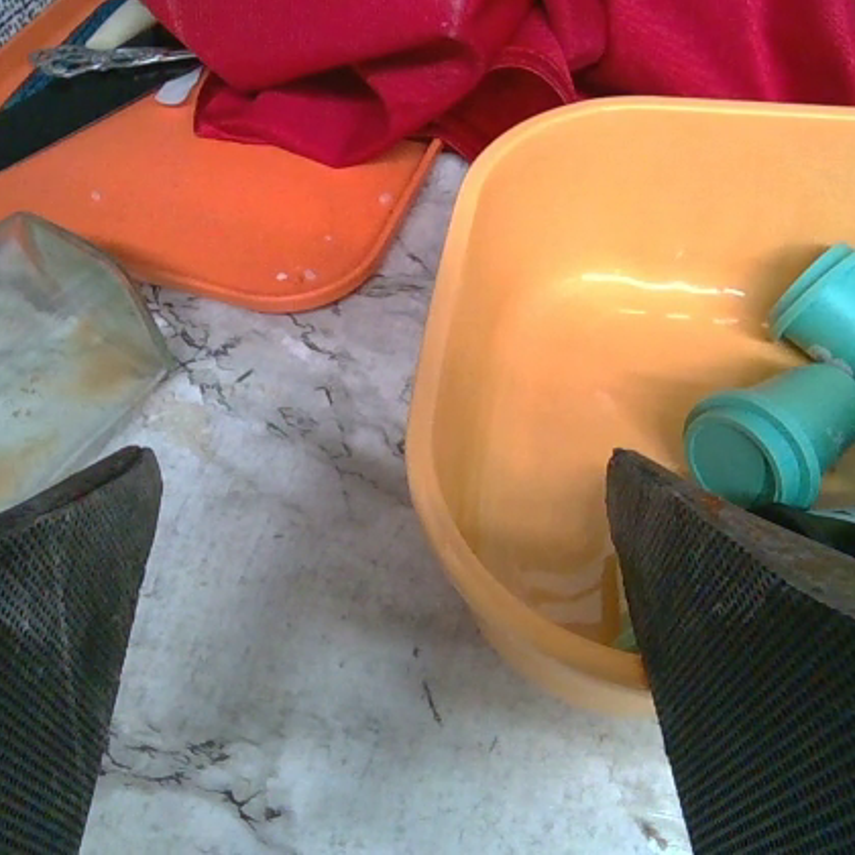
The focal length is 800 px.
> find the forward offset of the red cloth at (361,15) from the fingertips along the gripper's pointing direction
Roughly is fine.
17 cm
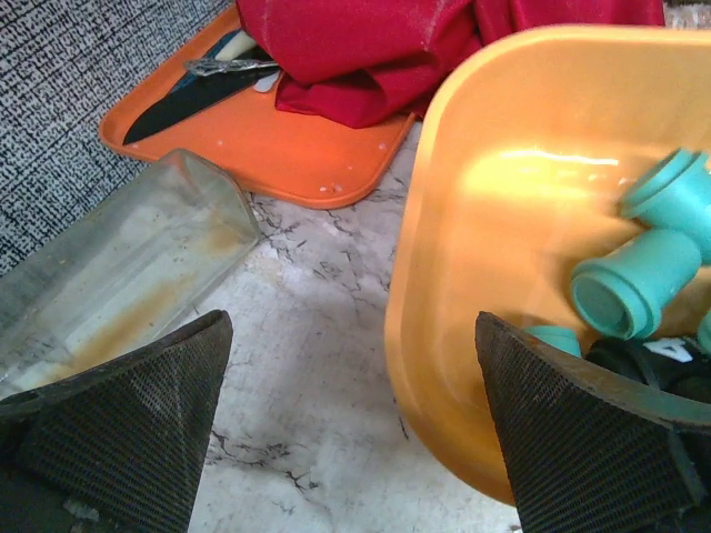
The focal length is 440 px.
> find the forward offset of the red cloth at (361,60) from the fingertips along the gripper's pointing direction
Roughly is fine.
17 cm
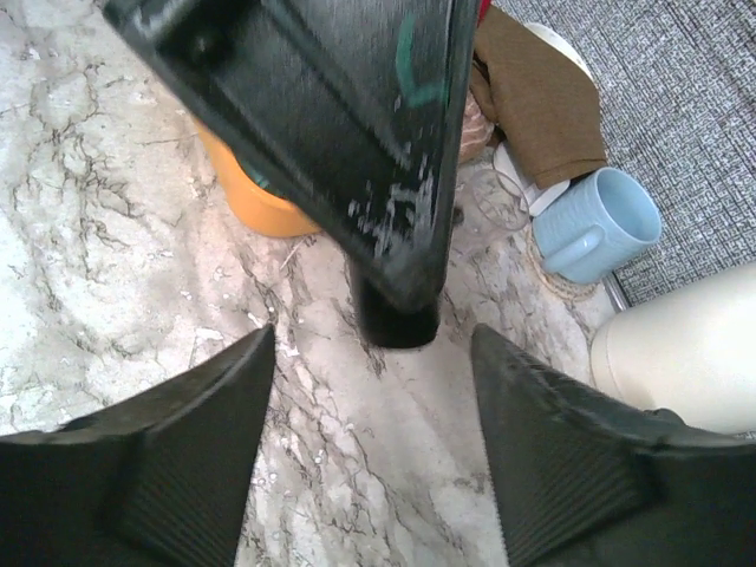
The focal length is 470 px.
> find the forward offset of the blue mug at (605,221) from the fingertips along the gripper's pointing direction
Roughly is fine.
24 cm
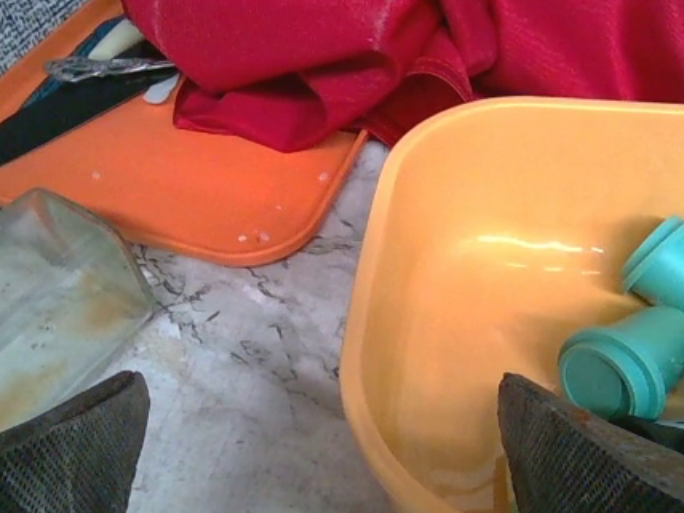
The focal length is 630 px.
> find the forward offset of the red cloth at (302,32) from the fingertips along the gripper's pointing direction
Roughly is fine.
17 cm
